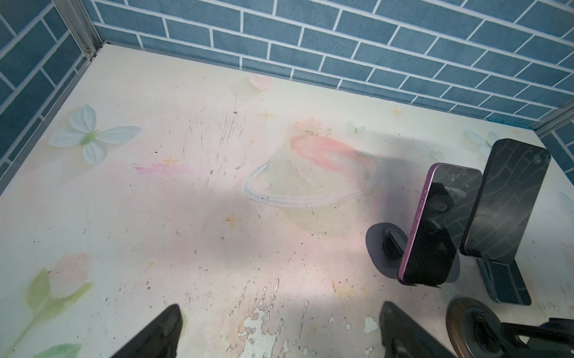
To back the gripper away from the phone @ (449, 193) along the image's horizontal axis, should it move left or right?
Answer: Left
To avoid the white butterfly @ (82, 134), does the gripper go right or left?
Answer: Right
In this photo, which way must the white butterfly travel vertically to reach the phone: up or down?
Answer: Down
